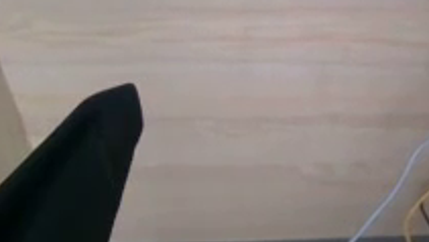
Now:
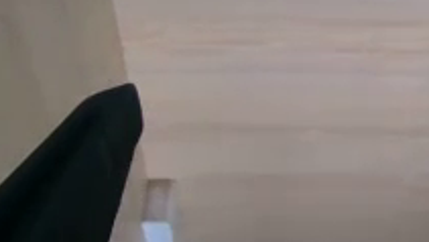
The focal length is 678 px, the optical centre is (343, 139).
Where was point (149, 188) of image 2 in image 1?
hidden
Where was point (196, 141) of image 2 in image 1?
hidden
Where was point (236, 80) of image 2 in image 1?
[110, 69]
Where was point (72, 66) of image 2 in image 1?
out of view
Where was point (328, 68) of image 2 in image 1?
[199, 56]
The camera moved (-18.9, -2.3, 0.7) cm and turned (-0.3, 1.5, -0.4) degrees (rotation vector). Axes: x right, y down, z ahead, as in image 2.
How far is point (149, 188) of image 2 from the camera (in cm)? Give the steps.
Match in image 1: hidden, so can't triangulate
Depth ≈ 97.5 cm
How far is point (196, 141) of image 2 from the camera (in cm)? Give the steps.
Match in image 1: hidden, so can't triangulate
Depth ≈ 93.7 cm
